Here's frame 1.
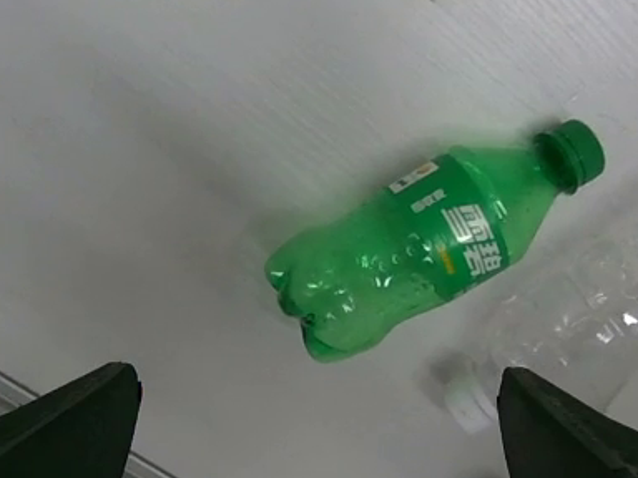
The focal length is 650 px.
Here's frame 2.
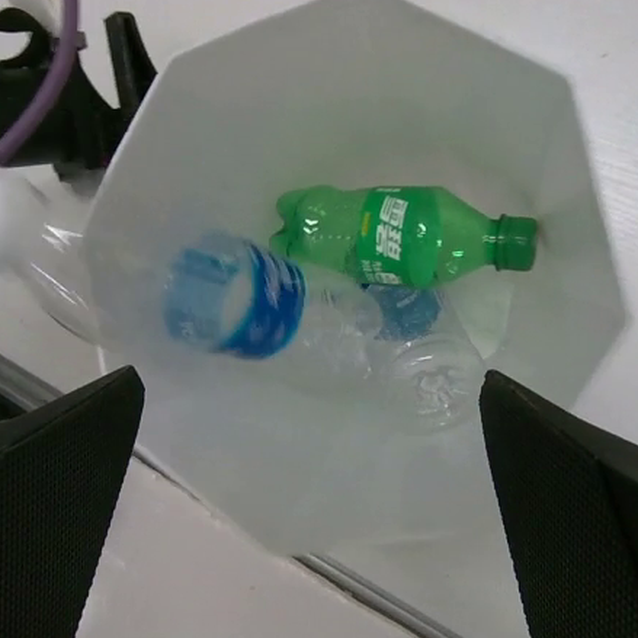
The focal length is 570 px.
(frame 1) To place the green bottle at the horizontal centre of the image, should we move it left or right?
Left

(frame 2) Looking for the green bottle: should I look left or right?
Right

